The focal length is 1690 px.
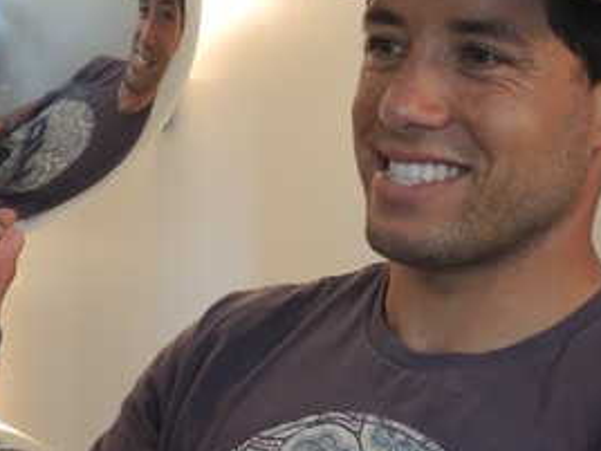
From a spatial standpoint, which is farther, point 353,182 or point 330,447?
point 353,182

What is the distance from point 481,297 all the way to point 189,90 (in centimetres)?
150

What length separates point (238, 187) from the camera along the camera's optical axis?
216 cm

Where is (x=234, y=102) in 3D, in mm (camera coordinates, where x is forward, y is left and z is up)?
(2224, 87, 162)

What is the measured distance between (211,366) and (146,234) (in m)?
1.53

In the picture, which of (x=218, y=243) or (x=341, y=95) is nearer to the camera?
(x=341, y=95)

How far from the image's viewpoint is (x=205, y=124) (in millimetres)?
2346

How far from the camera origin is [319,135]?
190 cm

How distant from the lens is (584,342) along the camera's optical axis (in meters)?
0.96

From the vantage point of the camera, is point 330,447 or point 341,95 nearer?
point 330,447

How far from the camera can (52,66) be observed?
2.91 ft

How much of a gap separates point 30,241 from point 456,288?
2450 mm

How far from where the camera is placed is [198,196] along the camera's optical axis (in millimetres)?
2360

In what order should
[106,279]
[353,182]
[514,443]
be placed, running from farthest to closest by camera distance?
[106,279], [353,182], [514,443]

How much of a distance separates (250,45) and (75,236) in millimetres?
1020

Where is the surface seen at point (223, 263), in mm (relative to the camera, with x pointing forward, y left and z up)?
(2188, 100, -49)

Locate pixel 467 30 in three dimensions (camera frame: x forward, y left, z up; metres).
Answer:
(0.98, -0.10, 0.11)

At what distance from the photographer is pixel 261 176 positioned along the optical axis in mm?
2085

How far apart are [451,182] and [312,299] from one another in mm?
186

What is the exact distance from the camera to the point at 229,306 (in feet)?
3.78

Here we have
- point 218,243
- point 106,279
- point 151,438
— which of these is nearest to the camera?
point 151,438

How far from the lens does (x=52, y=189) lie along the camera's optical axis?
985 millimetres

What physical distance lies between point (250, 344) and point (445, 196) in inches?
7.8
